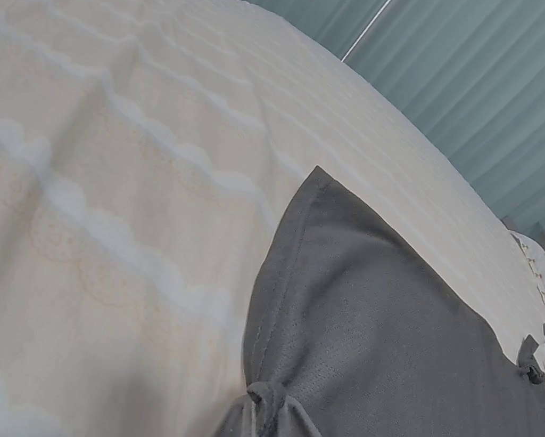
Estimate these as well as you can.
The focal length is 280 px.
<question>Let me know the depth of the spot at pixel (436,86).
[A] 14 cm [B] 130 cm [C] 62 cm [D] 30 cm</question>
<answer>B</answer>
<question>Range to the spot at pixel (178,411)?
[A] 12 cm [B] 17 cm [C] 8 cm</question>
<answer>C</answer>
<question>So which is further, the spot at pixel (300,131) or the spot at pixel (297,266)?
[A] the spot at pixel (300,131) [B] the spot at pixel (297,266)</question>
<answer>A</answer>
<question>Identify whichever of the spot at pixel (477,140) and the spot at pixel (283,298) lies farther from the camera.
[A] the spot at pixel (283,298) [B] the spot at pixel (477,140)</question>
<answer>B</answer>
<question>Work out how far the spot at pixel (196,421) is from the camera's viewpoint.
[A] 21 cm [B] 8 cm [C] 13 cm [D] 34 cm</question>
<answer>B</answer>
